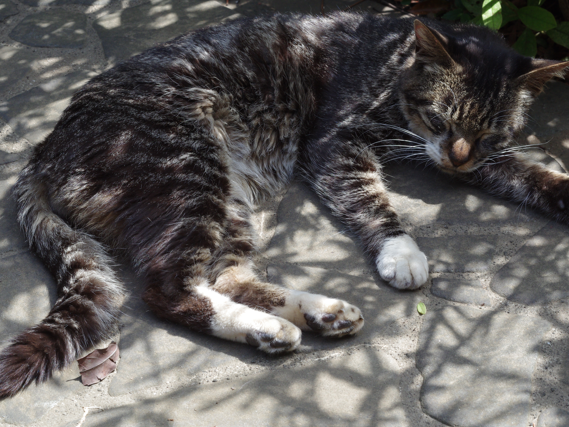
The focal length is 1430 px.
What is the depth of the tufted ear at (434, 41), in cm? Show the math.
Opposite edges: (415, 19), (452, 67)
True span ≈ 5.0 cm
Span in the image = √((452 − 415)² + (67 − 19)²) = 61 px
Distance from the camera = focal length × true span / span in the image = 1430 × 5.0 / 61 = 117.2 cm
